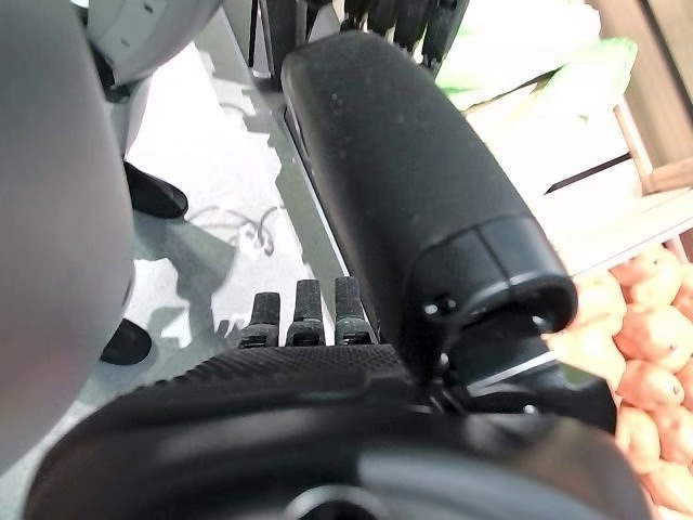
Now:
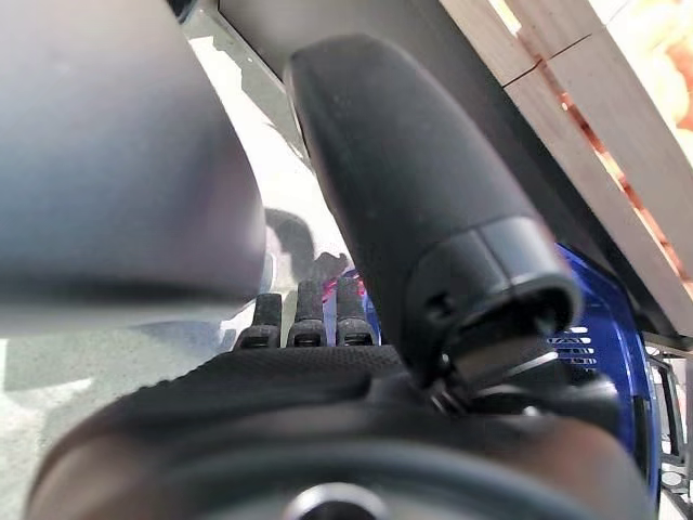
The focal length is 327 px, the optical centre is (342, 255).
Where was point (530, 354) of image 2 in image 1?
on the gripper
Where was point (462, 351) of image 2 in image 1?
on the gripper
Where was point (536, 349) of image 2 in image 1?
on the gripper
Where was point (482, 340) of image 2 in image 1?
on the gripper
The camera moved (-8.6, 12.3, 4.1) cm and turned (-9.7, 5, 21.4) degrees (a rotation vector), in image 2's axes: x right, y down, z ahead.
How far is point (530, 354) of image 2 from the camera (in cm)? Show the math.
In image 1: it moves with the camera, so can't triangulate
Depth ≈ 5.7 cm
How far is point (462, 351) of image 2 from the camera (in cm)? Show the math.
In image 1: it moves with the camera, so can't triangulate
Depth ≈ 5.8 cm
